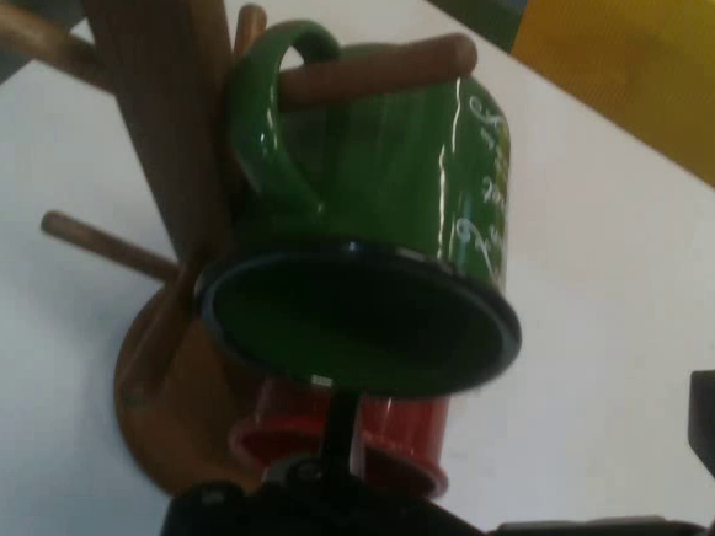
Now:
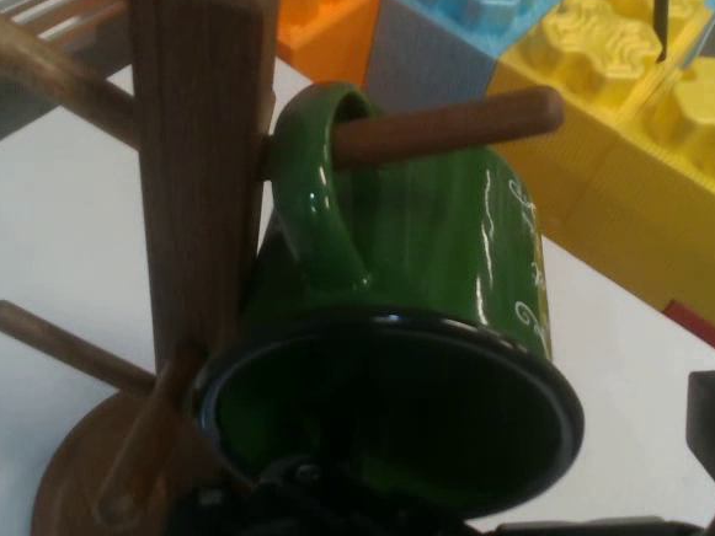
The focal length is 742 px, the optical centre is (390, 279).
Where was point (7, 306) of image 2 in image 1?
[57, 217]
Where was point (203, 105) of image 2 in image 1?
[158, 69]
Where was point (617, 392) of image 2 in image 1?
[648, 264]
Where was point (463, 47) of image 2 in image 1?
out of view
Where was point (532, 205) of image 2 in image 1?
[495, 118]
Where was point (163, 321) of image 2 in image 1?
[175, 233]
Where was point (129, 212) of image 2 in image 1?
hidden
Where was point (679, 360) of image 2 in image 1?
out of view
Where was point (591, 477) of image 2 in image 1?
[615, 344]
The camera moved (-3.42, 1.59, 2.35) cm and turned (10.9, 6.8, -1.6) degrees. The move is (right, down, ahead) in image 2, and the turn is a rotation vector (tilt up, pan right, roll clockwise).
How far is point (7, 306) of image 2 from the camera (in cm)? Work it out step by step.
In image 1: (57, 217)
Lens distortion: small
Corrected for the turn = (57, 217) rotated by (-10.9, -6.8, 1.6) degrees = (-56, 348)
Shift in x = -56 - 7 = -63 px
Pixels from centre = -56 - 390 = -446 px
Depth = (focal length * move right - pixels from centre * move ahead) / shift = (742 * (-3.42) - (-446) * 2.35) / (-63) = (-2537.64 - (-1048.1)) / (-63) = -1489.54 / (-63) = 23.6 cm
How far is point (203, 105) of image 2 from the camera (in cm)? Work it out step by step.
In image 1: (158, 69)
Lens distortion: small
Corrected for the turn = (158, 69) rotated by (-10.9, -6.8, 1.6) degrees = (72, 202)
Shift in x = 72 - 203 = -131 px
Pixels from centre = 72 - 390 = -318 px
Depth = (focal length * move right - pixels from centre * move ahead) / shift = (742 * (-3.42) - (-318) * 2.35) / (-131) = (-2537.64 - (-747.3)) / (-131) = -1790.34 / (-131) = 13.7 cm
